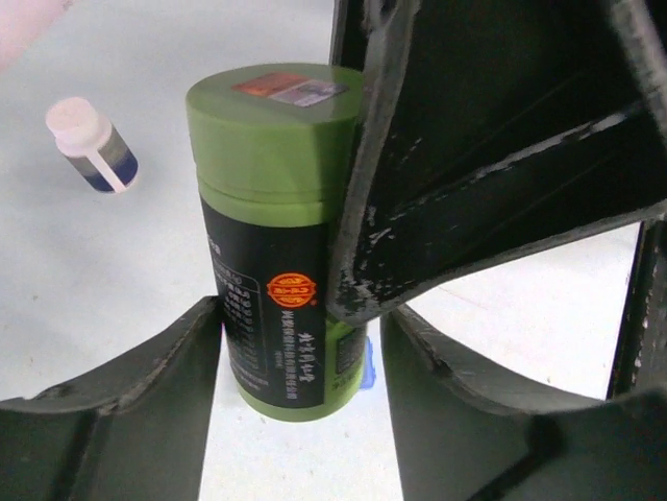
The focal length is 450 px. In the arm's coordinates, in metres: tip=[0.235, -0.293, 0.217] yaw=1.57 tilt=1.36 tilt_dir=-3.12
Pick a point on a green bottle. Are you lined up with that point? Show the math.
Green bottle: at (271, 112)
Spot straight below the gripper: (304, 308)
Gap right in the image ≈ 0.001 m
Gap up in the image ≈ 0.017 m
Image right, in the arm's axes = (cos(yaw), sin(yaw)) = (cos(1.57), sin(1.57)) = (0.001, 1.000)
Image up, in the arm's axes = (-sin(yaw), cos(yaw)) = (-1.000, 0.001)
Move = gap right × image right + gap up × image up = 0.001 × (0.001, 1.000) + 0.017 × (-1.000, 0.001) = (-0.017, 0.001) m
Goal = tip + move = (0.235, -0.293) + (-0.017, 0.001) = (0.218, -0.292) m
Distance to move = √((-0.017)² + 0.001²) = 0.017 m
Lined up (within 0.02 m)? 0.017 < 0.02, so yes
